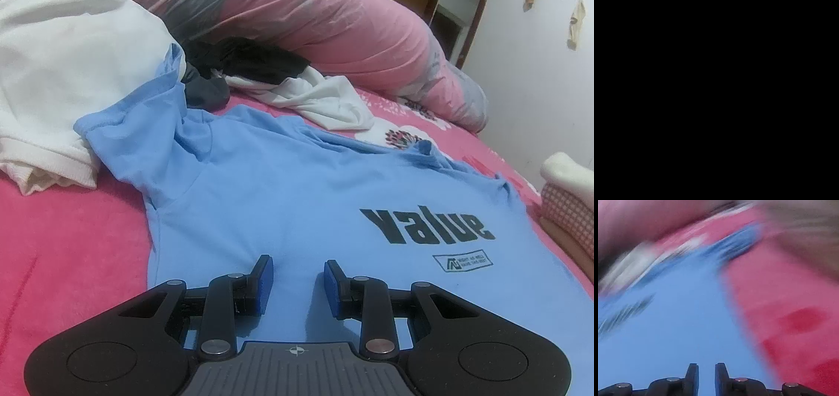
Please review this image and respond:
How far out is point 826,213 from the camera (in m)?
0.24

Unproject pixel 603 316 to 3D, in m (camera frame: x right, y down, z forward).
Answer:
(-0.274, 0.040, 0.502)

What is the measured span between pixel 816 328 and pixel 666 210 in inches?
29.86

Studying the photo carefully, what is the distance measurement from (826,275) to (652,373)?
267mm

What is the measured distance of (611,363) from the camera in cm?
32.6

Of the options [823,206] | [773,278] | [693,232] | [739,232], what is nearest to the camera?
[823,206]

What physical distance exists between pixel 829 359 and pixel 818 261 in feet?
0.60

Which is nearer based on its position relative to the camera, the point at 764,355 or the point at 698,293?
the point at 764,355

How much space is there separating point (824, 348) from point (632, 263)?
645 millimetres

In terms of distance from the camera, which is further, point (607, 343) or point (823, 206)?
point (607, 343)

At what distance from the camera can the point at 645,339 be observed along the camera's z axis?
1.128ft

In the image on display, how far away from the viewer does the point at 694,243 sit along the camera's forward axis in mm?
655

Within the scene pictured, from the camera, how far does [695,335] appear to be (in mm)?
302

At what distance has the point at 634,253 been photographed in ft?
2.39

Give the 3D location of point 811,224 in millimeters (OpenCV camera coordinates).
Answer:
(120, -96, 272)

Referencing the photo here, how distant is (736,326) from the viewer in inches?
11.26

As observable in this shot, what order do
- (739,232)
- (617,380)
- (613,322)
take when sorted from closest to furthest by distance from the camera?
(617,380) → (613,322) → (739,232)

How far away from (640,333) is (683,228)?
591 mm

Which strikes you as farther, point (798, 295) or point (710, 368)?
point (798, 295)

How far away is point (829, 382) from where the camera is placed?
0.574ft

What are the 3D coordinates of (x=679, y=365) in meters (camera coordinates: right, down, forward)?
(-0.046, 0.080, 0.265)

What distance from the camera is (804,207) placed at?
26.1 cm

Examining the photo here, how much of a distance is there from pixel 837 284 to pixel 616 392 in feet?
0.92
